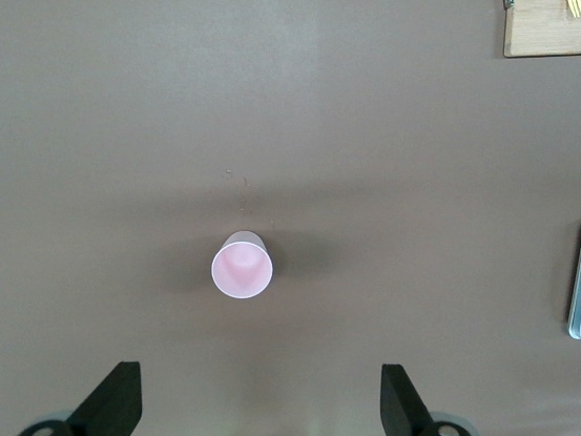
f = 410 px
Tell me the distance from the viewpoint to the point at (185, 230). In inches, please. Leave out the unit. 22.6
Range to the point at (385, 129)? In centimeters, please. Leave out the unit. 55.6
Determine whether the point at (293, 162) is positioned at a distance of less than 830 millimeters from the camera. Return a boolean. True
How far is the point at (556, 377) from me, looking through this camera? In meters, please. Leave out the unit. 0.701
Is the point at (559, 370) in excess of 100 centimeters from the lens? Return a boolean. False
